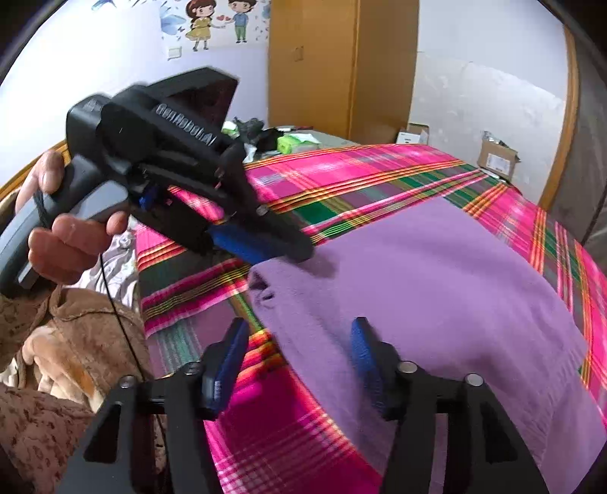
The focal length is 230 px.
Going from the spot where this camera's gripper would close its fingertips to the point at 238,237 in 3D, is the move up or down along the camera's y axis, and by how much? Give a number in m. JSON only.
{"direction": "up", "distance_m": 0.052}

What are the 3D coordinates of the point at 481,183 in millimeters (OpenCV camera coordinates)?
(408, -177, 393)

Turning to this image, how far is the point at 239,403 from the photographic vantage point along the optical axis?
0.110 m

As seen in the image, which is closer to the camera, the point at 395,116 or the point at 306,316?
the point at 306,316

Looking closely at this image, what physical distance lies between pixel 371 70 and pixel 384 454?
51.31 inches

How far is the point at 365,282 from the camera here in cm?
15.5

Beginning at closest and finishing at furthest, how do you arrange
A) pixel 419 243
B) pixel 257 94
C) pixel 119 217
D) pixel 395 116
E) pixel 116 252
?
pixel 119 217 < pixel 419 243 < pixel 116 252 < pixel 395 116 < pixel 257 94

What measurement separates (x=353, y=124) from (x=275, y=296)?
1134 millimetres

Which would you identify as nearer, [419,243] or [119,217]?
[119,217]

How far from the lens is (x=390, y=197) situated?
28.9 centimetres

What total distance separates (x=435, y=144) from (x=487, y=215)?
1.187 m

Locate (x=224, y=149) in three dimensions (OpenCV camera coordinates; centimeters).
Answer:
(-3.3, -4.8, 8.9)

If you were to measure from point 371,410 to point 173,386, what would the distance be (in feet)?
0.299

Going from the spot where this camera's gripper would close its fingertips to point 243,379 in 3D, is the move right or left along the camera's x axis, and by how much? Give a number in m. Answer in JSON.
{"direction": "left", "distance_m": 0.035}

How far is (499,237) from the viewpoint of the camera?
23.7cm

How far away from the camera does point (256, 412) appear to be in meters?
0.106

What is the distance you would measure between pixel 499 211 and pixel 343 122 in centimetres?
92.9

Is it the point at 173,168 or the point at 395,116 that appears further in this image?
the point at 395,116

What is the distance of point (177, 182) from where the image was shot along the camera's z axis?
10.4cm

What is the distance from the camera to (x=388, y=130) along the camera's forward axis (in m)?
1.159

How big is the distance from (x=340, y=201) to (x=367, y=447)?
0.817 ft

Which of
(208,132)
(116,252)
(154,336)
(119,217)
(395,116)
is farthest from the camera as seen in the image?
(395,116)

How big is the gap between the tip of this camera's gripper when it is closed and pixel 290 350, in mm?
18

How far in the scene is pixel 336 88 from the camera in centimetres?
91.3

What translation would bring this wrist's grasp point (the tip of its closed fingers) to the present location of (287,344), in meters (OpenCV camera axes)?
(-0.010, 0.013, 0.005)

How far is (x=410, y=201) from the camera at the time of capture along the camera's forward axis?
284mm

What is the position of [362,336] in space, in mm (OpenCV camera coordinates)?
(27, 34, 99)
